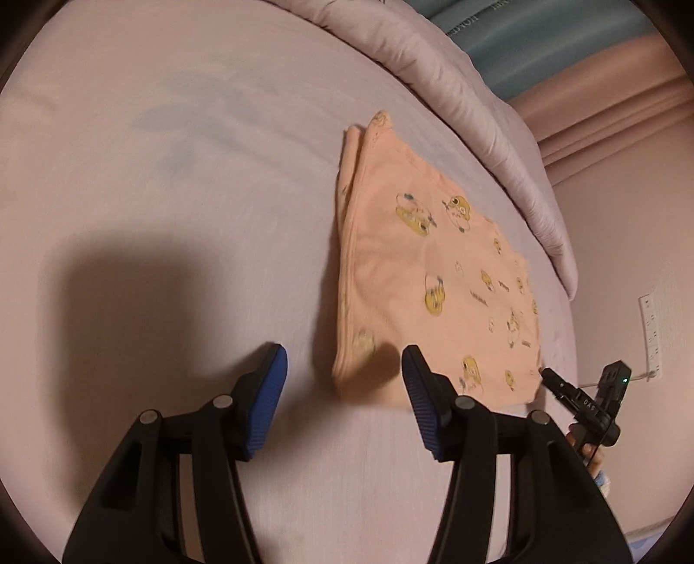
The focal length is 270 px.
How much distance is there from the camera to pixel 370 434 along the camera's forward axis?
133 millimetres

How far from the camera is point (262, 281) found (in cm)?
12.5

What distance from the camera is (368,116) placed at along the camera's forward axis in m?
0.231

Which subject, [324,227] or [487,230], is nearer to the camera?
[324,227]

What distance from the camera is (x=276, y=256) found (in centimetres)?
13.3

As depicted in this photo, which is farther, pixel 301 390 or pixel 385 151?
pixel 385 151

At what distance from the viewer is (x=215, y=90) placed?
131 mm

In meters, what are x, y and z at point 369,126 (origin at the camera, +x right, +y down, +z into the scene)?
(0.019, -0.141, 0.205)

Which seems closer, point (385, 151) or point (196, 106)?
point (196, 106)

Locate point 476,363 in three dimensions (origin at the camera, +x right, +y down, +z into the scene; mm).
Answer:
(109, 64, 204)

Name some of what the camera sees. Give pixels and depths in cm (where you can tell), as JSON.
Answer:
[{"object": "pink bed sheet", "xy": [173, 195], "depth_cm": 10.5}, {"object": "wall socket", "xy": [651, 329]}, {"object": "teal curtain", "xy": [541, 34]}, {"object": "peach garment", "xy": [433, 269], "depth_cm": 19.6}, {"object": "rolled pink duvet", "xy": [456, 87], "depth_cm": 32.4}]

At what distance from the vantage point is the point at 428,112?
0.351 meters

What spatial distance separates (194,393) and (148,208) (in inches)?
3.36

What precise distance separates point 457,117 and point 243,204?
0.408 metres

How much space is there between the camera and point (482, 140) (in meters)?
0.381

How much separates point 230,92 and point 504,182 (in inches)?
20.54

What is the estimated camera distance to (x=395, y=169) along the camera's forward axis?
0.214 meters

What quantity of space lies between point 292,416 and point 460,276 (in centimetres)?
17.7
